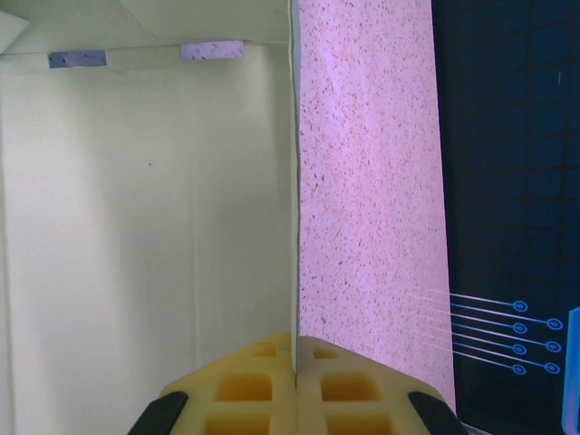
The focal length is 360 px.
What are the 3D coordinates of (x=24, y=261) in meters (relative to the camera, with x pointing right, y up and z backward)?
(-0.109, -0.017, -0.144)

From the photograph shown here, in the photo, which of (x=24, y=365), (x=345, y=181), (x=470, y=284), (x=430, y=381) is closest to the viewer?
(x=24, y=365)

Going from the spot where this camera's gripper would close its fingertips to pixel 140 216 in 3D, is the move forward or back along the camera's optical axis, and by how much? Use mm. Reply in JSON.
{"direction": "forward", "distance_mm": 73}

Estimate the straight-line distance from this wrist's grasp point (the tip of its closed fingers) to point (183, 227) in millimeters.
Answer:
102

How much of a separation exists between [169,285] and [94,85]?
9.7 centimetres

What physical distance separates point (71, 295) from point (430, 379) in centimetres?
47.3

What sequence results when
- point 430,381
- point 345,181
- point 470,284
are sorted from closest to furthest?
point 345,181 < point 430,381 < point 470,284

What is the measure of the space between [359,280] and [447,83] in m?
0.29

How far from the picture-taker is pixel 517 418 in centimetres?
55.1

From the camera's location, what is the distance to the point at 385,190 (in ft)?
1.11

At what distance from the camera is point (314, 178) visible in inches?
9.95

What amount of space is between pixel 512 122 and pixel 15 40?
18.10 inches

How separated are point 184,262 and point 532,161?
42.3cm

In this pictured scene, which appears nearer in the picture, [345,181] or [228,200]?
[228,200]

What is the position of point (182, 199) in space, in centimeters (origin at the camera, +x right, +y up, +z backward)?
(-5.3, 1.0, -17.3)

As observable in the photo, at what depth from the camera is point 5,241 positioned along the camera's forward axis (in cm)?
14.1

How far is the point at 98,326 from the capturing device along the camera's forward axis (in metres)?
0.16

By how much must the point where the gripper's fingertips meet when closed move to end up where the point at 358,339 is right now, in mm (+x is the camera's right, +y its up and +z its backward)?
(59, -71, -225)

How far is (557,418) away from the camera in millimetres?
512

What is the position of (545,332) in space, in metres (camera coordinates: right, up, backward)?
(0.345, -0.151, -0.477)

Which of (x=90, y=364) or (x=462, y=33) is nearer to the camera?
(x=90, y=364)

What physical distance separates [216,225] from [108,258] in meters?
0.05

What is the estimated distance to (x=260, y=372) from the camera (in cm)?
7.1

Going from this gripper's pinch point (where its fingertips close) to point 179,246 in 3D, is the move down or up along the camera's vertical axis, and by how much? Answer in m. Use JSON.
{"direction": "up", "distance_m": 0.022}

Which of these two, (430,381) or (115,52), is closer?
(115,52)

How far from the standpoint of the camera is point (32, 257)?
145 millimetres

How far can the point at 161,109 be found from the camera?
169 mm
